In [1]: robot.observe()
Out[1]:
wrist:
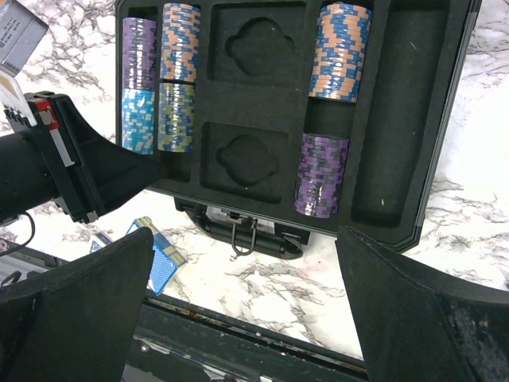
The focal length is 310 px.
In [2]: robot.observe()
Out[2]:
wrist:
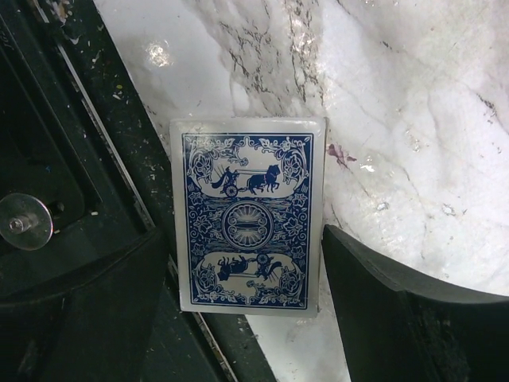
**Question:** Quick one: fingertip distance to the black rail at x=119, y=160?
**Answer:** The black rail at x=119, y=160 is 8 cm away.

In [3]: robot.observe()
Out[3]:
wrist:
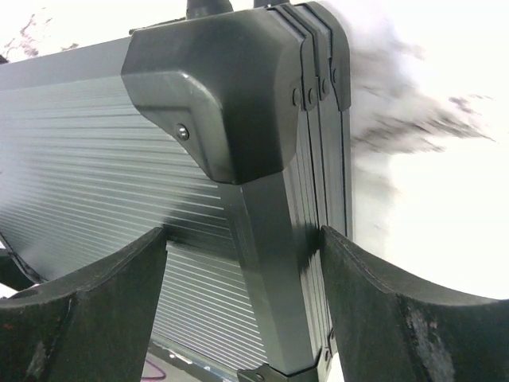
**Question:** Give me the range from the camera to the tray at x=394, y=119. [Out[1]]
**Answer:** I'd say 26 cm.

